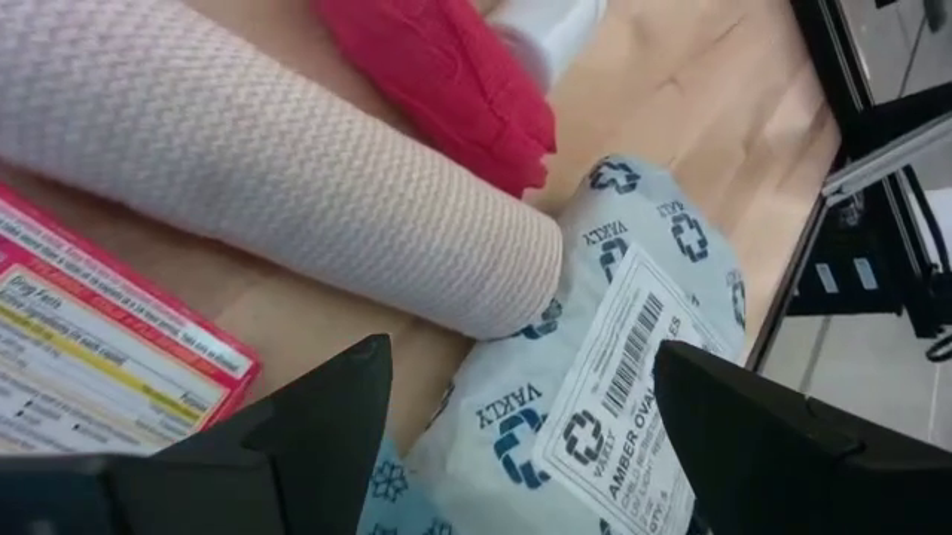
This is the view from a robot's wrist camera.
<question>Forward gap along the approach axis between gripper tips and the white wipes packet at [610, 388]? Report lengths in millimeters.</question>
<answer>65</answer>
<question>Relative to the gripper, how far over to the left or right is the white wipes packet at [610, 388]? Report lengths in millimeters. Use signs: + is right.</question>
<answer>41</answer>
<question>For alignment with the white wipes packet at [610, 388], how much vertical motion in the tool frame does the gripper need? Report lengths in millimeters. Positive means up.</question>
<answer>-52</answer>
